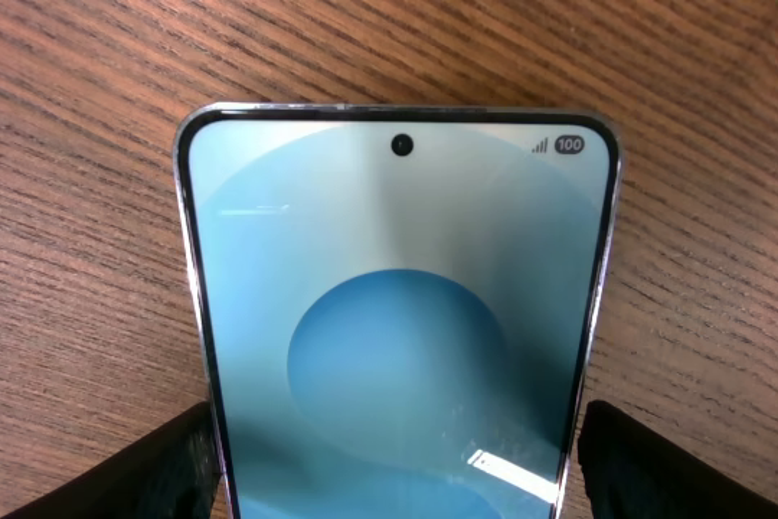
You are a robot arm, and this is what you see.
On the wrist camera, does the arm need to shift up or down to be pointed dead at the phone seen at (398, 225)?
=> Up.
